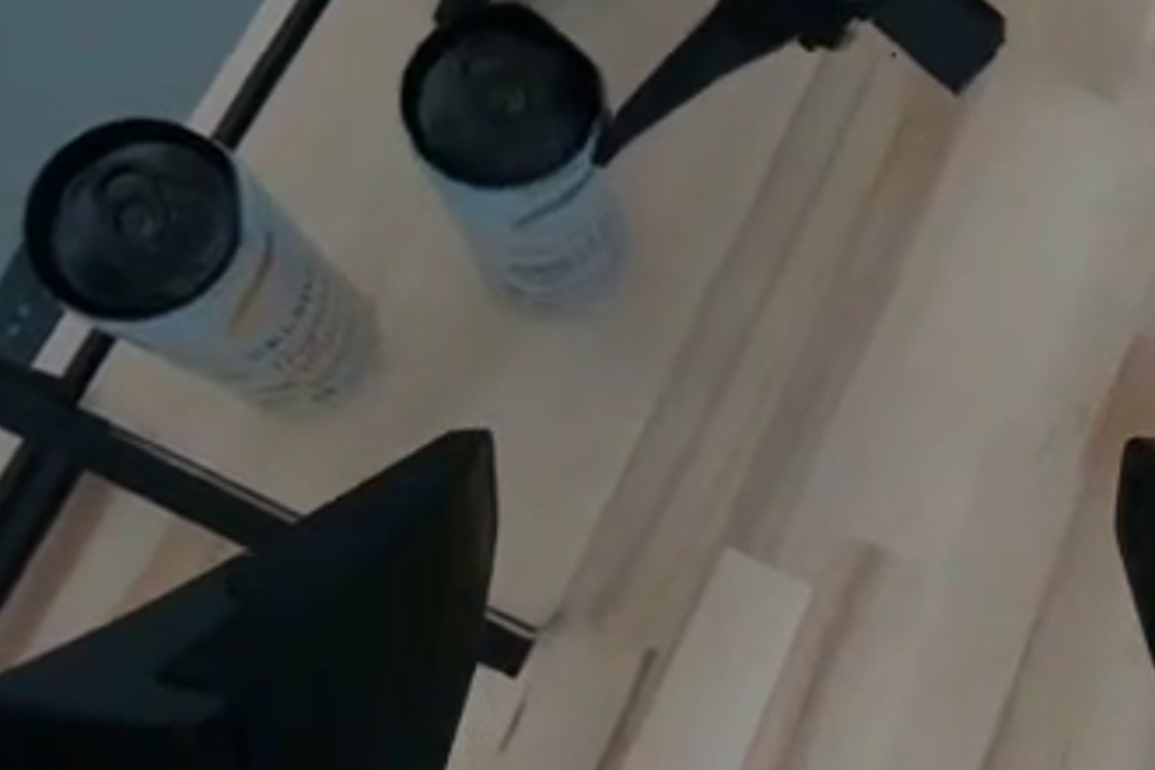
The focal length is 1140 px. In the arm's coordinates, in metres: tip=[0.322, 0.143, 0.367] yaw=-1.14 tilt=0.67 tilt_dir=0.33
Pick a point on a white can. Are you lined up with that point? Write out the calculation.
White can: pixel (173, 253)
Where the gripper would land if lowered straight down: (692, 637)
Gap right in the picture ≈ -0.141 m
Gap up in the picture ≈ 0.086 m
Picture right, in the arm's axes = (cos(yaw), sin(yaw)) = (cos(-1.14), sin(-1.14)) = (0.418, -0.909)
Picture up, in the arm's axes = (-sin(yaw), cos(yaw)) = (0.909, 0.418)
Move = gap right × picture right + gap up × picture up = -0.141 × (0.418, -0.909) + 0.086 × (0.909, 0.418) = (0.019, 0.164) m
New position = tip + move = (0.322, 0.143) + (0.019, 0.164) = (0.341, 0.307) m
Length of the move = √(0.019² + 0.164²) = 0.165 m
Lined up (within 0.02 m)? 0.165 ≥ 0.02, so no
